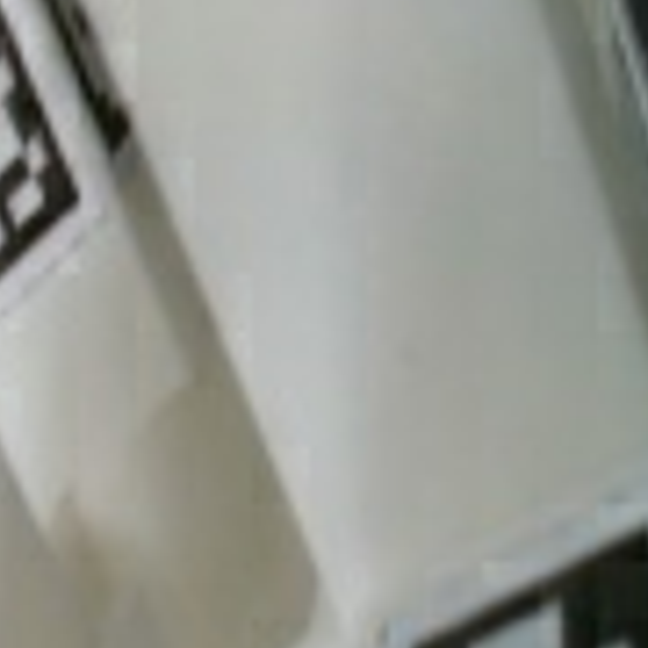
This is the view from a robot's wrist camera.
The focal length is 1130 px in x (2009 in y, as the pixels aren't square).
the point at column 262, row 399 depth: 9.3 cm
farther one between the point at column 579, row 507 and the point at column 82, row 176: the point at column 82, row 176
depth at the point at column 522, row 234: 8.6 cm
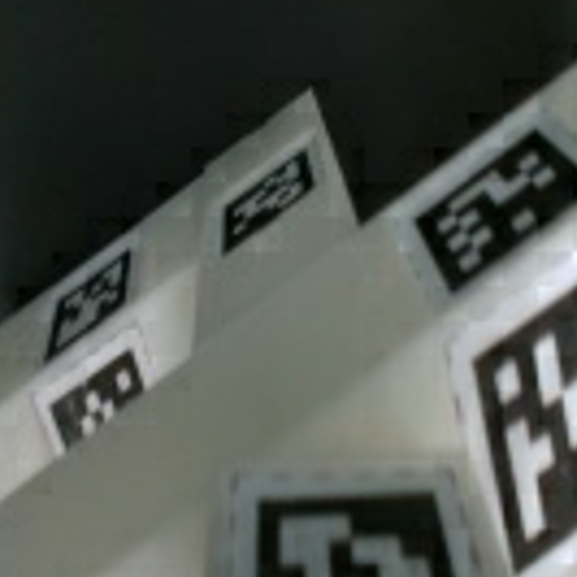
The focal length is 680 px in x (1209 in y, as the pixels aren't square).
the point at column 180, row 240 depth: 15.1 cm
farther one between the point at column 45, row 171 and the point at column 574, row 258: the point at column 45, row 171
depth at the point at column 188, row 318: 14.7 cm
